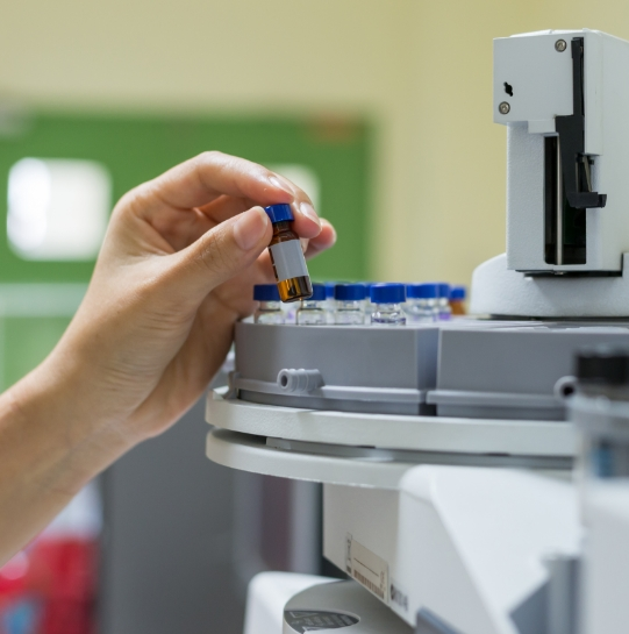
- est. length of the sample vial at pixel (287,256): 1.3 inches.
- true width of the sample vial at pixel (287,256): 0.4 inches.
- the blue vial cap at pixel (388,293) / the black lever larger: The black lever.
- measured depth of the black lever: 16.5 inches.
